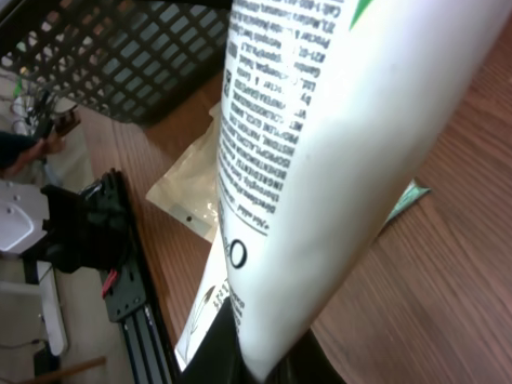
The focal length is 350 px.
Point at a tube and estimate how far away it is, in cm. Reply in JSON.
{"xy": [318, 135], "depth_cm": 5.7}
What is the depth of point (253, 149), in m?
0.063
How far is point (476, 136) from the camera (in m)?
0.386
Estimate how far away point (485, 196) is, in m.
0.362
